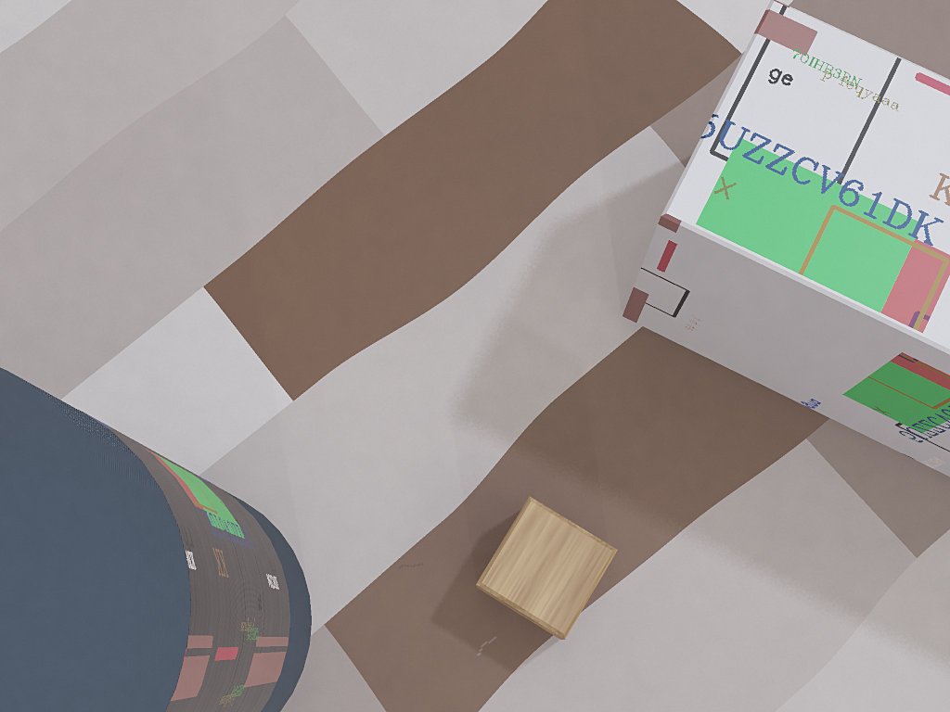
Of the cube at [546, 568] and the surface at [712, 87], the more remote from the camera is the surface at [712, 87].
The surface at [787, 201] and the surface at [157, 574] differ in depth, and the closer of them is the surface at [157, 574].
The surface at [258, 382] lies at roughly 38.4 cm from the camera.
